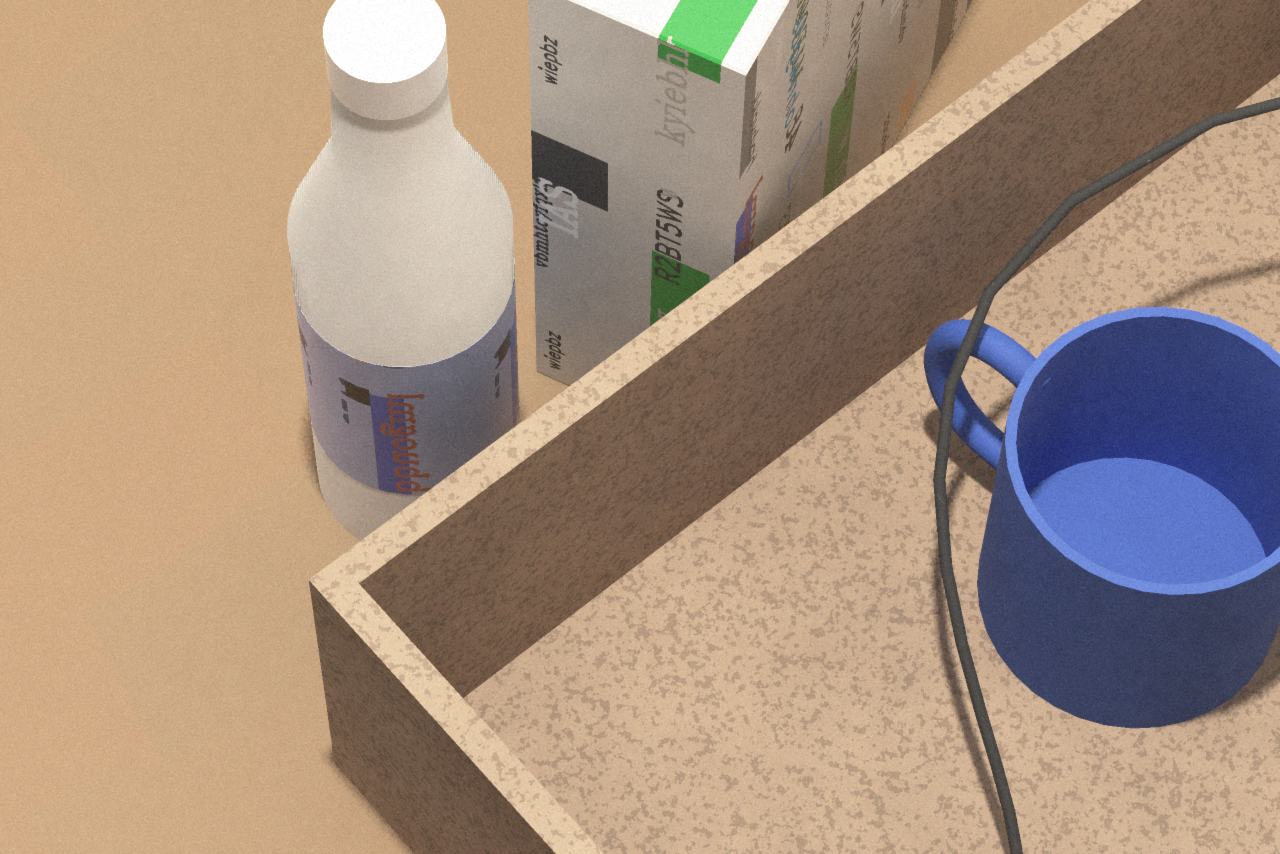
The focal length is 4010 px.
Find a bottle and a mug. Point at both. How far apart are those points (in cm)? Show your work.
Bottle: pixel (399, 272), depth ~ 103.8 cm
Mug: pixel (1135, 497), depth ~ 117.5 cm
Difference in the image plane ~ 21.6 cm
Depth difference = 117.5 - 103.8 = 13.7 cm
Distance = sqrt(difference in the image plane**2 + depth difference**2) = sqrt(21.6**2 + 13.7**2) = 25.6 cm
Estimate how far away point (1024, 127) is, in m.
1.13
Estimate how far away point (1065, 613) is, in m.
1.10
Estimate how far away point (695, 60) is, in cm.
101.2
